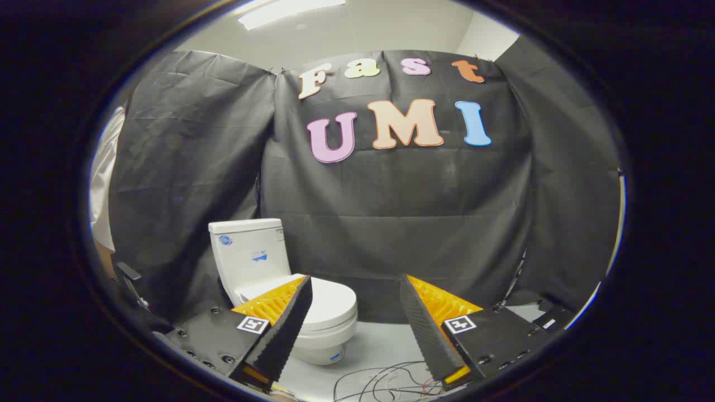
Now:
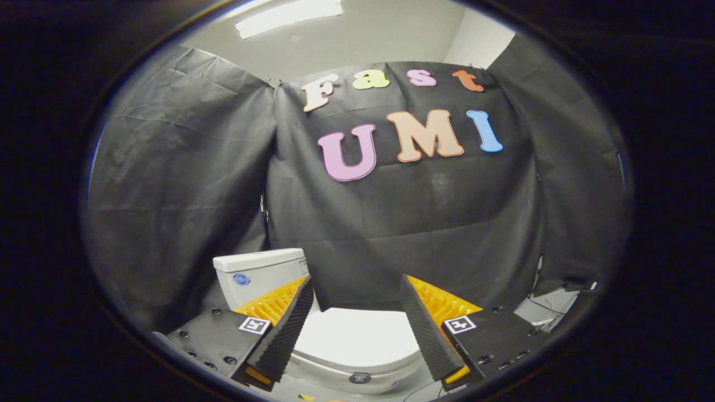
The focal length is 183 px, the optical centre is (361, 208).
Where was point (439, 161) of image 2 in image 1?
[416, 150]
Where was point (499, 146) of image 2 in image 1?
[487, 140]
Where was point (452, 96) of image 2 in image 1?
[444, 86]
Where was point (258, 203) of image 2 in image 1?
[254, 178]
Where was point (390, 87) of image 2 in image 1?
[379, 76]
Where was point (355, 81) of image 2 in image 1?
[347, 70]
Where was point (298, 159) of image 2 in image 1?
[290, 141]
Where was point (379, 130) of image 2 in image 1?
[360, 118]
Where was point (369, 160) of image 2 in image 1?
[348, 145]
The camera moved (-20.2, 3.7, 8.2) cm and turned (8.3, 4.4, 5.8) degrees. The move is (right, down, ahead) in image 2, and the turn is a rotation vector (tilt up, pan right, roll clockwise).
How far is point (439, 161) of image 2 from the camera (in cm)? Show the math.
Same point in image 1: (416, 150)
Lens distortion: too large to triangulate
Depth ≈ 75.9 cm
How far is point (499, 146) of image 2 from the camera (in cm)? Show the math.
Same point in image 1: (487, 140)
Lens distortion: too large to triangulate
Depth ≈ 70.5 cm
